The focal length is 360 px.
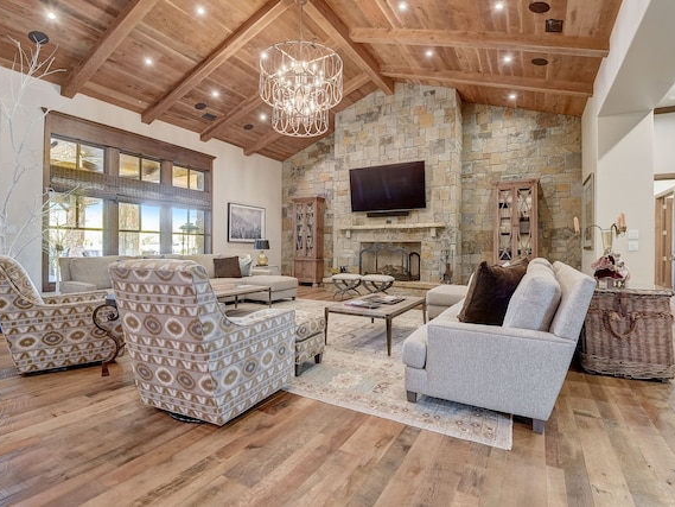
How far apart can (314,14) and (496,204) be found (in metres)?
4.44

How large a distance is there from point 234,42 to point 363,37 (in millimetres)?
1874

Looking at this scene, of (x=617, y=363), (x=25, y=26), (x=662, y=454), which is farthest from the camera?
(x=25, y=26)

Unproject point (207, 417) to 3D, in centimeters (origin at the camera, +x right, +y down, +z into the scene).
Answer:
(-71, 89, 194)

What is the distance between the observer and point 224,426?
78.1 inches

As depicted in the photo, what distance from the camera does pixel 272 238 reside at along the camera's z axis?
9530mm

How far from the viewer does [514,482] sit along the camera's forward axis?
1.55 m

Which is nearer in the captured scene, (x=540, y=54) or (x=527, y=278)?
(x=527, y=278)

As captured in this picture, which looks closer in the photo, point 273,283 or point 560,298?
point 560,298

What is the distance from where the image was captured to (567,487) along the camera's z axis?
1530mm

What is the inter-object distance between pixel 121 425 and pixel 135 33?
4951 mm

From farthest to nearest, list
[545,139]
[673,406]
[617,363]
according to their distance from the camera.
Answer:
[545,139] > [617,363] > [673,406]

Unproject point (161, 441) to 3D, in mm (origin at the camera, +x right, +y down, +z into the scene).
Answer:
(-909, 968, 1834)

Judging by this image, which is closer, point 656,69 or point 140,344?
point 140,344

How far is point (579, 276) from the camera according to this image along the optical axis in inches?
81.0

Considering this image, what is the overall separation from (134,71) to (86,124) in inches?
44.0

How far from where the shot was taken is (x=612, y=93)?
3.80 meters

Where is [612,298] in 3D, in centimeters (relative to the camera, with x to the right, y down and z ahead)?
(211, 35, 286)

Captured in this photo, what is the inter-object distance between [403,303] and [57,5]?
5128mm

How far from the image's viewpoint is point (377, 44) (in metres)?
5.85

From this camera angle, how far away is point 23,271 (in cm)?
265

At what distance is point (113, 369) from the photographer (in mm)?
2887

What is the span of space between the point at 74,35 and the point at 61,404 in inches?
181
